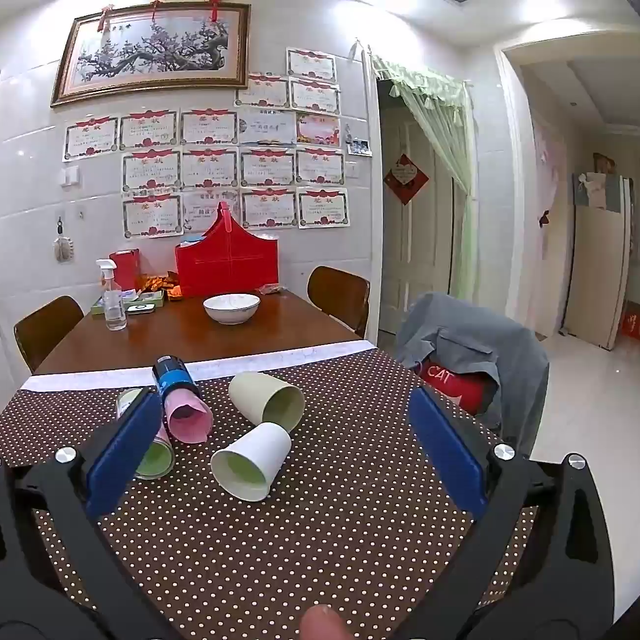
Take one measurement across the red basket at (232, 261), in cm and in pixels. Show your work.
Physical span ≈ 40.9 cm
Opposite edges: (175, 253), (276, 241)
Span in pixels = √((276 - 175)² + (253 - 241)²) = 102 px
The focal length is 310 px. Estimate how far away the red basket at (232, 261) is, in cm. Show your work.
Distance from the camera = focal length × physical span / span in pixels = 310 × 40.9 / 102 = 124.3 cm
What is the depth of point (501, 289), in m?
1.732
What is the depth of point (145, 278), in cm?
123.0
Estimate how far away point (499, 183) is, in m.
1.566
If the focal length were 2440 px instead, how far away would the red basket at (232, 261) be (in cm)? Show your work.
Distance from the camera = focal length × physical span / span in pixels = 2440 × 40.9 / 102 = 978.4 cm
